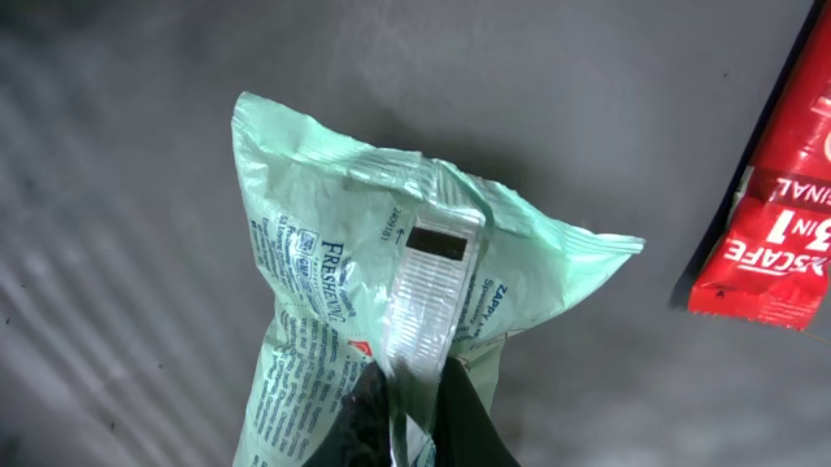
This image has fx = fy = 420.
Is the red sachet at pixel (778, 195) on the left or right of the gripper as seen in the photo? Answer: For the red sachet at pixel (778, 195), it's right.
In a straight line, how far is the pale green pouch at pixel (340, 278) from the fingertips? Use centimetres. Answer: Estimated at 2.9 cm.
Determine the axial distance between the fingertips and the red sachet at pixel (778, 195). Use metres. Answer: 0.022 m.
